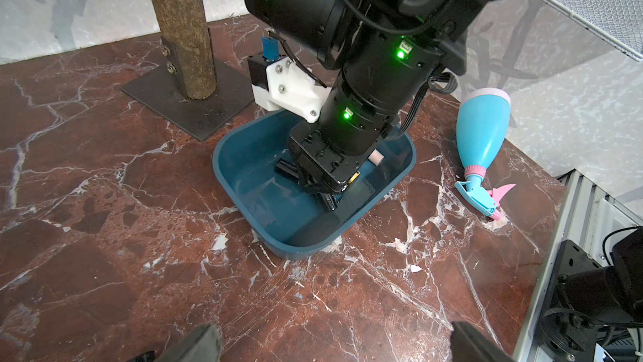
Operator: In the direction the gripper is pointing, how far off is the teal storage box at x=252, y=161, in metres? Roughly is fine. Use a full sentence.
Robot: The fingertips would draw even with the teal storage box at x=252, y=161 after a forward move of 0.25 metres.
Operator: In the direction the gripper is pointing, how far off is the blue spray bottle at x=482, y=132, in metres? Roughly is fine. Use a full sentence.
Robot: The fingertips would draw even with the blue spray bottle at x=482, y=132 after a forward move of 0.35 metres.
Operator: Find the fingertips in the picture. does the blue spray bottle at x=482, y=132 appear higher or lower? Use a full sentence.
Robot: In the picture, the blue spray bottle at x=482, y=132 appears higher than the fingertips.
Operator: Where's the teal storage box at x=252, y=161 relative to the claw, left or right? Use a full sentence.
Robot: The teal storage box at x=252, y=161 is positioned to the gripper's left.
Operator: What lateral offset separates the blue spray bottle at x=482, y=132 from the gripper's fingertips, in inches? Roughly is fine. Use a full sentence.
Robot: The arm's lateral step to align the jaws with the blue spray bottle at x=482, y=132 is 10 inches right.
